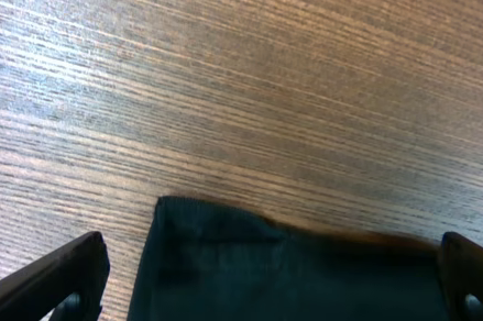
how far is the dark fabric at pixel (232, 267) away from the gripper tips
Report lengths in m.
0.050
